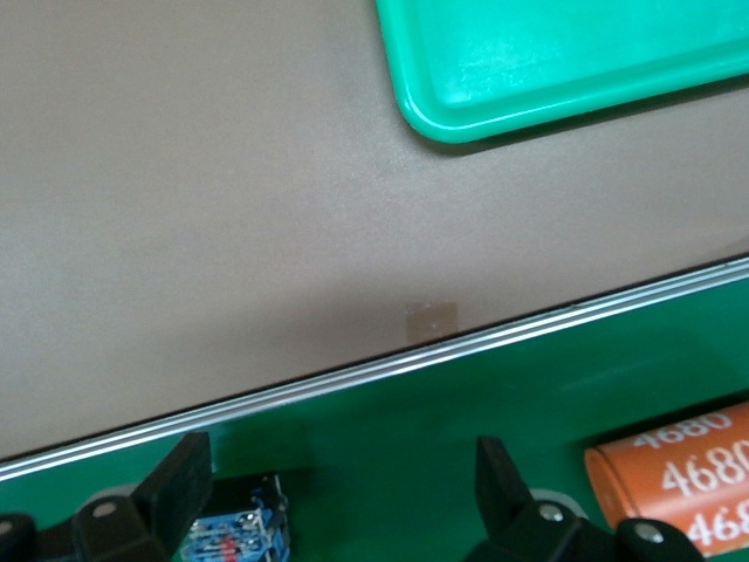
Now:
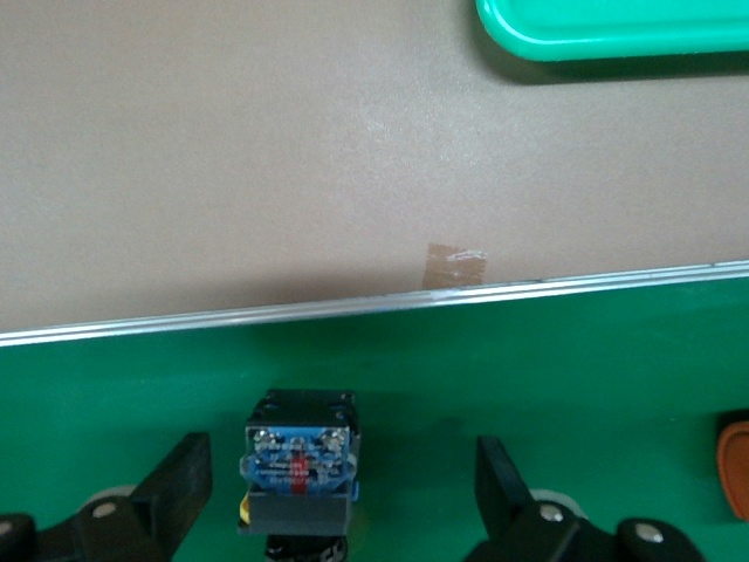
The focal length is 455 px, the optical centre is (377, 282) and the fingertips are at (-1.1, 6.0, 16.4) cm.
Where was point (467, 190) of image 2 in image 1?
[429, 253]
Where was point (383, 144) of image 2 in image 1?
[350, 228]
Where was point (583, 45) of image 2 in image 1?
[495, 123]
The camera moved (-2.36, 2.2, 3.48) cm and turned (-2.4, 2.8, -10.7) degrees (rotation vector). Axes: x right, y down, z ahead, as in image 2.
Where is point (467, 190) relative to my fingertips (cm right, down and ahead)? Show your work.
Same point in image 1: (429, 253)
Lens distortion: small
Corrected for the turn = (429, 253) rotated by (2.4, -2.8, 10.7) degrees = (413, 242)
Shift in x = 413 − 467 = -54 px
Pixels from centre = 413 − 377 = 36 px
Depth = (focal length × move right − pixels from centre × move ahead) ÷ shift = (455 × (-2.36) − 36 × 3.48) ÷ (-54) = (-1073.8 − 125.28) ÷ (-54) = -1199.08 ÷ (-54) = 22.2 cm
Right of the camera = (x − centre x) × depth ÷ focal length = (467 − 377) × 22.2 ÷ 455 = 4.4 cm
Down from the camera = (y − centre y) × depth ÷ focal length = (190 − 282) × 22.2 ÷ 455 = -4.5 cm
From the fingertips = (right, down, depth) − fingertips = (4.4, -4.5, 22.2) − (-1.1, 6.0, 16.4) = (5.5, -10.5, 5.8) cm
Would closing now pinch that exact spot? no
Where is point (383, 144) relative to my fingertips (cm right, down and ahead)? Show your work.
Same point in image 1: (350, 228)
Lens distortion: small
Corrected for the turn = (350, 228) rotated by (2.4, -2.8, 10.7) degrees = (340, 202)
Shift in y = 202 − 144 = 58 px
Pixels from centre = 202 − 282 = -80 px
Depth = (focal length × move down − pixels from centre × move ahead) ÷ shift = (455 × 2.2 − (-80) × 3.48) ÷ 58 = (1001 − (-278.4)) ÷ 58 = 1279.4 ÷ 58 = 22.1 cm
Right of the camera = (x − centre x) × depth ÷ focal length = (383 − 377) × 22.1 ÷ 455 = 0.3 cm
Down from the camera = (y − centre y) × depth ÷ focal length = (144 − 282) × 22.1 ÷ 455 = -6.7 cm
From the fingertips = (right, down, depth) − fingertips = (0.3, -6.7, 22.1) − (-1.1, 6.0, 16.4) = (1.4, -12.7, 5.7) cm
Would closing now pinch that exact spot? no
